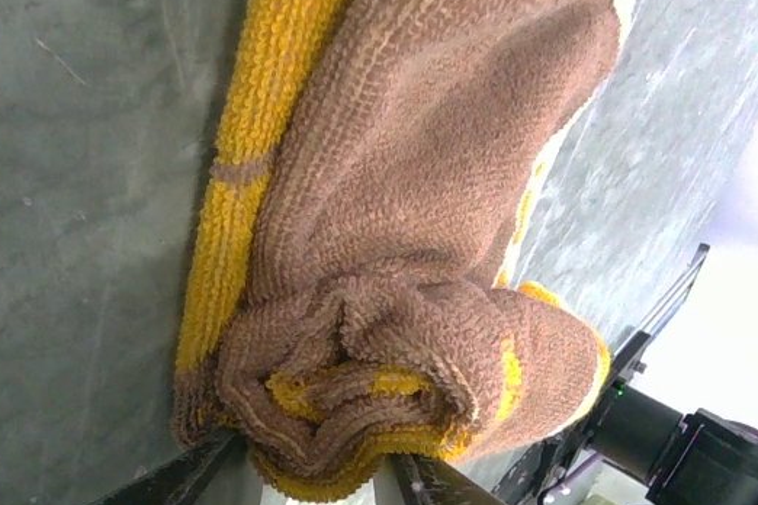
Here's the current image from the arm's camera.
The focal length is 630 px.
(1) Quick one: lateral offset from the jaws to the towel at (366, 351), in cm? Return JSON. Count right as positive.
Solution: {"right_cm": 1.2}
